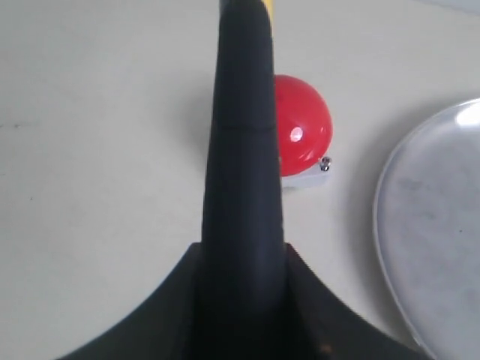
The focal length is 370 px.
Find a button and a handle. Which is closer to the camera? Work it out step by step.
Button: at (304, 131), depth ≈ 26.2 cm
Handle: at (244, 150), depth ≈ 9.4 cm
Depths: 9.4 < 26.2
Closer to the camera: handle
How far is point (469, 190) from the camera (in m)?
0.288
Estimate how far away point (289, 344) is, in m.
0.065
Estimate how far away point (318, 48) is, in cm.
38.7
